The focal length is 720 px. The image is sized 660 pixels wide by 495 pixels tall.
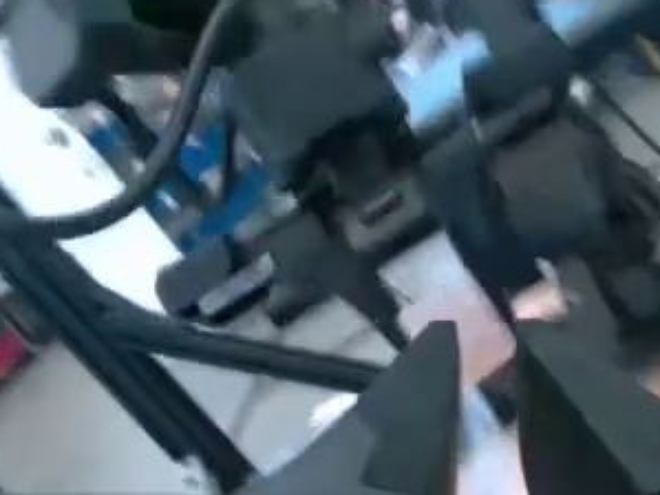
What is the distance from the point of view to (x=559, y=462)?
0.079 meters

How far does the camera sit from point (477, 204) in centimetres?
28.4

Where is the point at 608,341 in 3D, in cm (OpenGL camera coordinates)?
(20.4, -6.9, -50.6)

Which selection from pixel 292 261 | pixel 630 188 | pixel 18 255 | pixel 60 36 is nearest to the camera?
pixel 60 36

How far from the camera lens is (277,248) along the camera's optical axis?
0.930 ft

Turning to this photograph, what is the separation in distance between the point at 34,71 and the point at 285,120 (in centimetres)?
9.1

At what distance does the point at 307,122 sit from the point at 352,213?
0.039 m

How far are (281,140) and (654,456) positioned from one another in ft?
0.750

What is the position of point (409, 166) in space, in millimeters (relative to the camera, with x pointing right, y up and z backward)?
(33, 32, -288)

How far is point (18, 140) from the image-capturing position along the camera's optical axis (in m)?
4.367

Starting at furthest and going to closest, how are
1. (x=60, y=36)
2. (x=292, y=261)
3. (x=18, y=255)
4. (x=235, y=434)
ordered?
1. (x=235, y=434)
2. (x=18, y=255)
3. (x=292, y=261)
4. (x=60, y=36)

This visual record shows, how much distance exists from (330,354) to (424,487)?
50.2 cm

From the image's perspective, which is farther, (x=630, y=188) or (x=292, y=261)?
(x=630, y=188)

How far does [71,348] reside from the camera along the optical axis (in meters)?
0.560

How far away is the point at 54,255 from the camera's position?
543mm

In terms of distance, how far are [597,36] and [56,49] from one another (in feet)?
2.557

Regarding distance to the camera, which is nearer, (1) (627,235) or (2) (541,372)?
(2) (541,372)

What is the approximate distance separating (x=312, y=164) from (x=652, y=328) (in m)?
0.325

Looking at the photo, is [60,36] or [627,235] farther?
[627,235]

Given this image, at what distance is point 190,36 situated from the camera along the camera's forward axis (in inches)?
11.04

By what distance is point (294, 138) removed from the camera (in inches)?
10.90

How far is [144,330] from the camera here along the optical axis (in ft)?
1.821

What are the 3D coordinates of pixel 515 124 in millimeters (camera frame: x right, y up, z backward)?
(83, 55, -312)
